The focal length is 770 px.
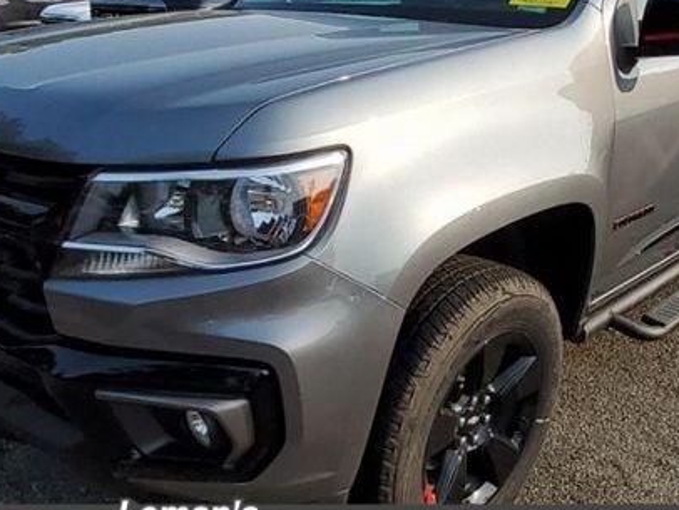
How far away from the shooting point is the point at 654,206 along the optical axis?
2441 millimetres

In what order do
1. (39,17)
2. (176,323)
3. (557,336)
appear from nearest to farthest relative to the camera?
(176,323)
(557,336)
(39,17)

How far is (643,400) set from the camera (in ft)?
9.50

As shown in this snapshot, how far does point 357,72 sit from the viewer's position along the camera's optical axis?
5.43 feet

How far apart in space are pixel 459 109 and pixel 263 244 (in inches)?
22.2

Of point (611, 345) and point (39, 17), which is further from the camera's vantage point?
point (39, 17)

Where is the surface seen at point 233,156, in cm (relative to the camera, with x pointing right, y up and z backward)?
(-20, 18, -144)

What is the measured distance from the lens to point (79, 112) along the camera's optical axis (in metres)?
1.56

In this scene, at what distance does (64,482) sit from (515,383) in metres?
1.39

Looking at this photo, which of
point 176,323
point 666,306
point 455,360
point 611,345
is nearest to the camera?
point 176,323

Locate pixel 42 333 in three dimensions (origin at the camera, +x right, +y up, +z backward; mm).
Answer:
(-600, -158, -1629)

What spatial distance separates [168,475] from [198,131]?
0.68 metres

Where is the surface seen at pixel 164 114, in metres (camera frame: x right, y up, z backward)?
(-0.34, 0.27, -1.50)

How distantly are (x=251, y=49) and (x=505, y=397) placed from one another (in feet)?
3.75

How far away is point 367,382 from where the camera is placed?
159 centimetres

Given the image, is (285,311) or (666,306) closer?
(285,311)

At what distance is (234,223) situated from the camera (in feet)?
4.83

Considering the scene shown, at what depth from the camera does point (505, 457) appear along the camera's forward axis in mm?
2148

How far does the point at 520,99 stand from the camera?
6.06 feet

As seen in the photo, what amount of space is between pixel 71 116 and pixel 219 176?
0.35 m

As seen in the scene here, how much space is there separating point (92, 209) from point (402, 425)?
2.59 ft

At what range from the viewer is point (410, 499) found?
1.82 m

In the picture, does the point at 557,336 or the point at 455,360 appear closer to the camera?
the point at 455,360
